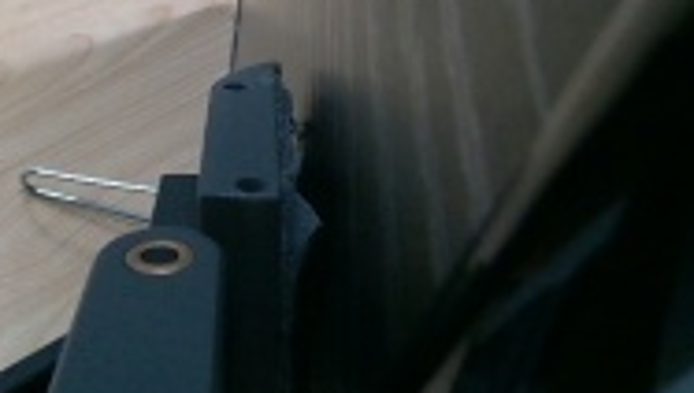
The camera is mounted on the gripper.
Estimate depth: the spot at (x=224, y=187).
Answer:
87 millimeters
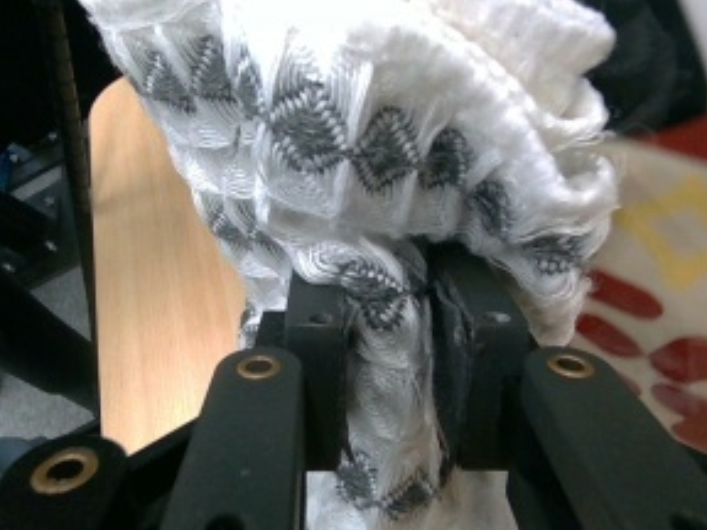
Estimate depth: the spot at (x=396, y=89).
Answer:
73 millimeters
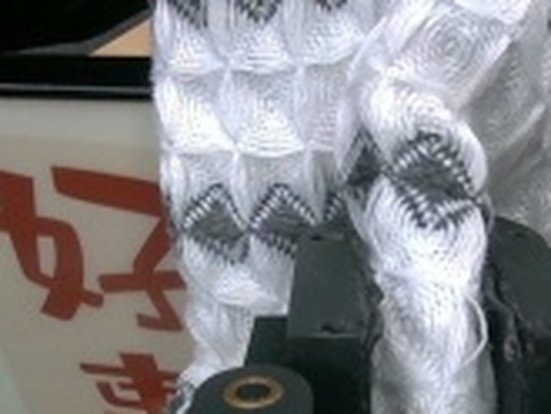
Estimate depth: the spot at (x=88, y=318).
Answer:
170 millimeters
